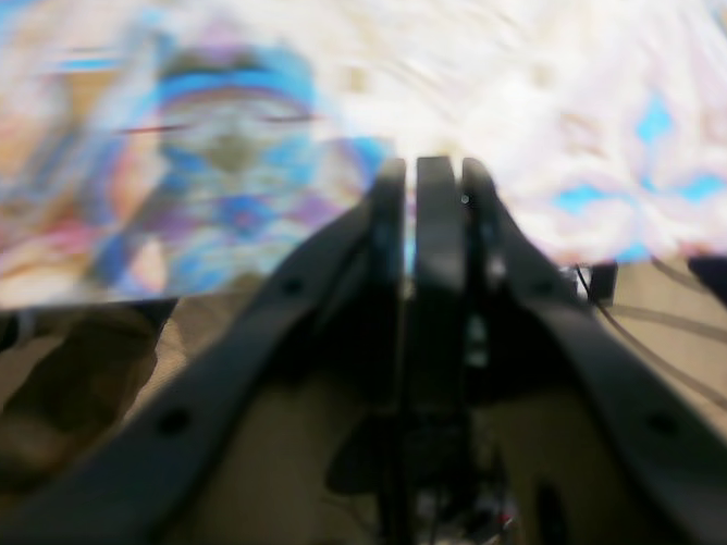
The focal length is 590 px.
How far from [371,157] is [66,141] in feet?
0.28

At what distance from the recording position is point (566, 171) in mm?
171

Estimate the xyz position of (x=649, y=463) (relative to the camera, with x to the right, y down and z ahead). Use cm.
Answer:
(2.9, 1.9, 5.7)

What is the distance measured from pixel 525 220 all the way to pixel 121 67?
0.12 m

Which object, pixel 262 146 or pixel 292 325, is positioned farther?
pixel 262 146

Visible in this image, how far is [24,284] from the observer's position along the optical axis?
0.19 metres

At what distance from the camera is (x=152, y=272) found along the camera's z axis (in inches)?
7.44

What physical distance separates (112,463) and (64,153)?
13.6 cm

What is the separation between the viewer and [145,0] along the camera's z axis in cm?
15.5

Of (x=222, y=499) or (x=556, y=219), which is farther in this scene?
(x=556, y=219)

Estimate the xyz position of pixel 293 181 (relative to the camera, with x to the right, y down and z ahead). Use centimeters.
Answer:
(-2.0, -2.7, 17.5)

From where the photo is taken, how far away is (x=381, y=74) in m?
0.16

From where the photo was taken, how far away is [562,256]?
0.18 meters

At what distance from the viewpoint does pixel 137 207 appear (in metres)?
0.18

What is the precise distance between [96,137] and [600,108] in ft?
0.47

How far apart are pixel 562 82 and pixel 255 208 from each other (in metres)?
0.10

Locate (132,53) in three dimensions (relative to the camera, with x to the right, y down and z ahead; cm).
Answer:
(-6.1, -5.8, 16.1)

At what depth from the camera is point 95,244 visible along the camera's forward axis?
0.610 ft

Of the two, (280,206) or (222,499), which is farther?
(280,206)

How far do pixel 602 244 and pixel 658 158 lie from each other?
0.104 feet

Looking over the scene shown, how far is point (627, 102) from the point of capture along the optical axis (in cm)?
16.1
